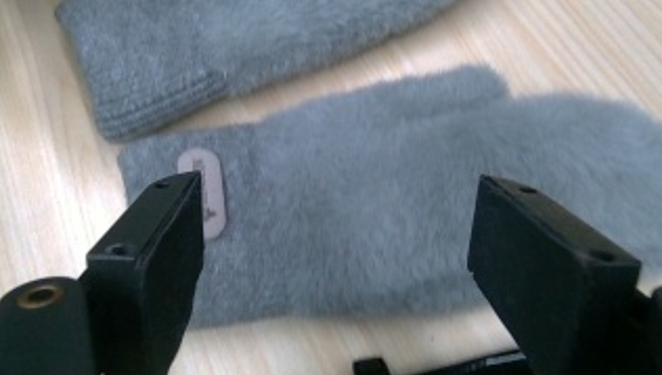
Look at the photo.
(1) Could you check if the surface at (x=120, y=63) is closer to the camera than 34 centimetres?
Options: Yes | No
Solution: Yes
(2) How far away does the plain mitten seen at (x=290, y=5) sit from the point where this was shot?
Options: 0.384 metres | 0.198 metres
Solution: 0.198 metres
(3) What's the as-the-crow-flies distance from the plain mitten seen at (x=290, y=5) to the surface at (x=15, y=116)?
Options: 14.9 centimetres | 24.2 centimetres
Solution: 14.9 centimetres
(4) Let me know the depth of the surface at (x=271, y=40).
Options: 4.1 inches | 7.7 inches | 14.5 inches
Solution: 7.7 inches
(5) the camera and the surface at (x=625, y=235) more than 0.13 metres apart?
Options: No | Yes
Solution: Yes
